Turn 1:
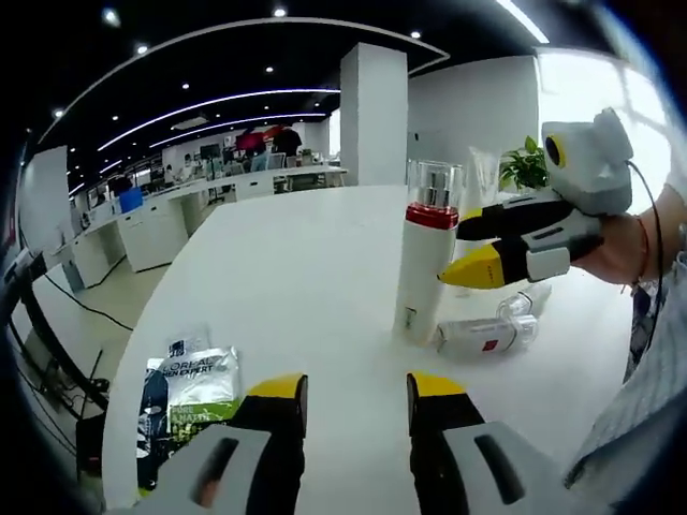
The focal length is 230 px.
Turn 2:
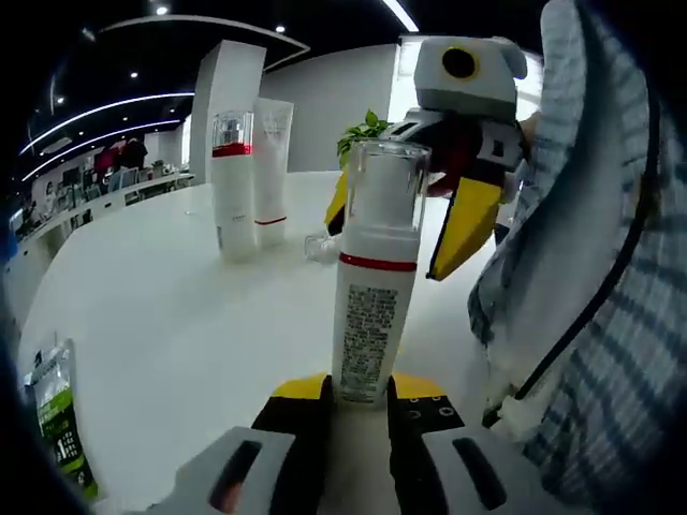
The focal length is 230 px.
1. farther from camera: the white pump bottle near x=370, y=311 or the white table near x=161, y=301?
white table
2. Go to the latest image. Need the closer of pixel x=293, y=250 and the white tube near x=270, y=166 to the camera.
white tube near x=270, y=166
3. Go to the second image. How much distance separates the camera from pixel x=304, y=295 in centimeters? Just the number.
19.2
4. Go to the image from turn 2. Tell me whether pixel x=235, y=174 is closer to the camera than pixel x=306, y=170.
Yes
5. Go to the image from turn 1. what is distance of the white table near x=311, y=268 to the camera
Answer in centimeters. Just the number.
34.7
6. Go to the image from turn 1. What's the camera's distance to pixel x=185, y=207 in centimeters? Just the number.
207.3
